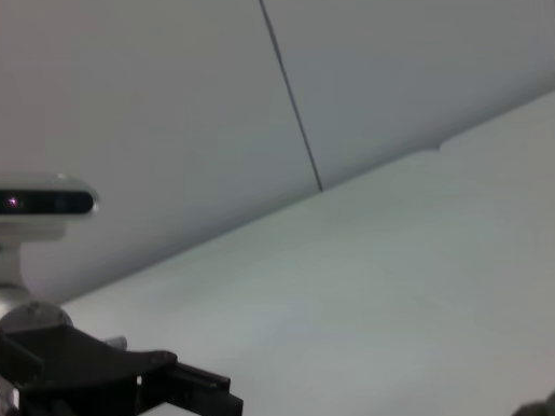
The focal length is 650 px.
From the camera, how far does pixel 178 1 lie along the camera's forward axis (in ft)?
2.564

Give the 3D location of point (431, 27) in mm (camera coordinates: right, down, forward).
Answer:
(205, -240, 879)

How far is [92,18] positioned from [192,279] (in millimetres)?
319

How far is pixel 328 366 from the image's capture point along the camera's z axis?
535mm

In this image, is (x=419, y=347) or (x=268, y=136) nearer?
(x=419, y=347)

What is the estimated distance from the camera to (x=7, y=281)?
42.8 centimetres

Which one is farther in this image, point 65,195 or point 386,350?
point 386,350

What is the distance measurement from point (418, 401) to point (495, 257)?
0.615 ft

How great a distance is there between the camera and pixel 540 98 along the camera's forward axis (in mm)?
887

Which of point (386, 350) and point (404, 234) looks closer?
point (386, 350)

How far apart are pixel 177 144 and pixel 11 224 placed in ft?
1.425

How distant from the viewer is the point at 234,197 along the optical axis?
0.880m

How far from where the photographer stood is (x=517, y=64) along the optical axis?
933 mm

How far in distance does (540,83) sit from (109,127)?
0.610 metres

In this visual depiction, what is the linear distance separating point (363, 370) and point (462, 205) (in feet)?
0.858

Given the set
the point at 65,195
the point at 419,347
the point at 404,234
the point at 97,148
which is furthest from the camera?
the point at 97,148

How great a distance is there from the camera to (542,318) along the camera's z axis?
503mm

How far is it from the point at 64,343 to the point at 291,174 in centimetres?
55.7

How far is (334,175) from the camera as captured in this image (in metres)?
0.905

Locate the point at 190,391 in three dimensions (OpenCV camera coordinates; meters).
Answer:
(-0.047, 0.100, 0.354)

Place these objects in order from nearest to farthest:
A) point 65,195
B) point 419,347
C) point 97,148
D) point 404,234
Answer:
point 65,195, point 419,347, point 404,234, point 97,148

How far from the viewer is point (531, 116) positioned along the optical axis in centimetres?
84.6

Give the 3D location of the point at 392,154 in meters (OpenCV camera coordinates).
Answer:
(0.161, -0.074, 0.910)
